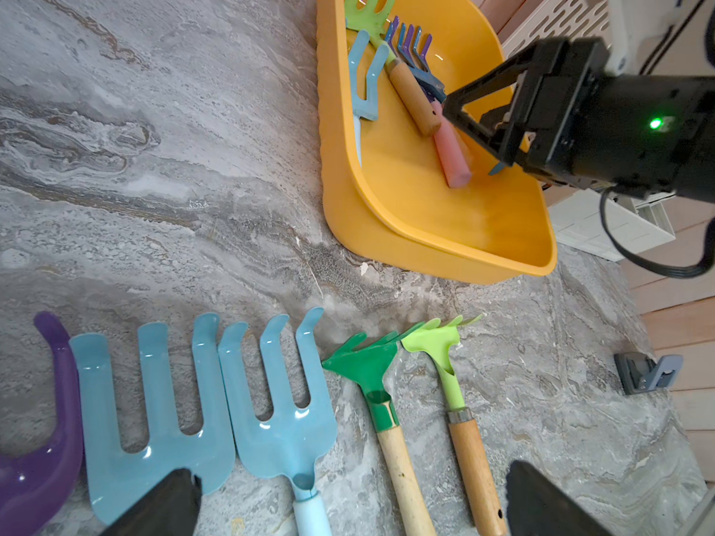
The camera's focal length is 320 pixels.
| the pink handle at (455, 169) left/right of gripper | Right. |
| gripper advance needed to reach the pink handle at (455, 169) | 30.9 centimeters. |
